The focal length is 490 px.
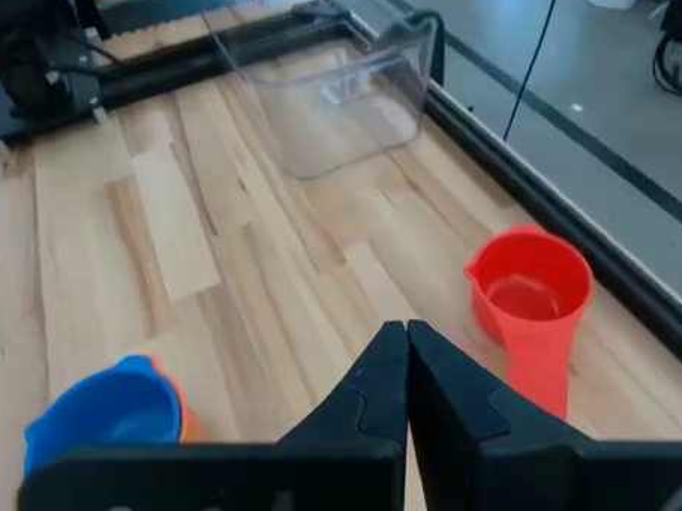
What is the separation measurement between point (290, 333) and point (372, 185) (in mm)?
166

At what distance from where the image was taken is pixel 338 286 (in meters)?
0.380

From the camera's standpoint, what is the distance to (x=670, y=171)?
1.571 m

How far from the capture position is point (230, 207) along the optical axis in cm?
45.0

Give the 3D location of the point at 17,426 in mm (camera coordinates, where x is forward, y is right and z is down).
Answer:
(335, -217, 115)

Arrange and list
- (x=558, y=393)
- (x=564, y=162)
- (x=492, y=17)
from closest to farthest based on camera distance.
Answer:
1. (x=558, y=393)
2. (x=564, y=162)
3. (x=492, y=17)

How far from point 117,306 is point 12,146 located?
28.6 cm

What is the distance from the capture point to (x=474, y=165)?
45.3cm

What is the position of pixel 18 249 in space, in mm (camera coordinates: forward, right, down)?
(444, -285, -5)

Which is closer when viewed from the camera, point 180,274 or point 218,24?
point 180,274

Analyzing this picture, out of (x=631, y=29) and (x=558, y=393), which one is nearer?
(x=558, y=393)

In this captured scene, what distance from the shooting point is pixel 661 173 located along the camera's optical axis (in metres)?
1.571

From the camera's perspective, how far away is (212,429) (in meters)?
0.318

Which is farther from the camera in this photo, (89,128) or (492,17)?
(492,17)

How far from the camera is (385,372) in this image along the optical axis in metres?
0.078

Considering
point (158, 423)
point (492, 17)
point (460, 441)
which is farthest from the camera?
point (492, 17)

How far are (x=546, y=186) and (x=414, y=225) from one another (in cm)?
11.5

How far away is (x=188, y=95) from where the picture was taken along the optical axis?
579 millimetres

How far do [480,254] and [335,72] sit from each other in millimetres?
184

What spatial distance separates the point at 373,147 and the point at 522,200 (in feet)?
0.488

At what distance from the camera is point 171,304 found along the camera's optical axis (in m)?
0.386

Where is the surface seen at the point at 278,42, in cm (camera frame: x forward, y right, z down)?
(61.1, -7.8, -26.5)

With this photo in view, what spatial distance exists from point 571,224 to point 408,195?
0.139 m
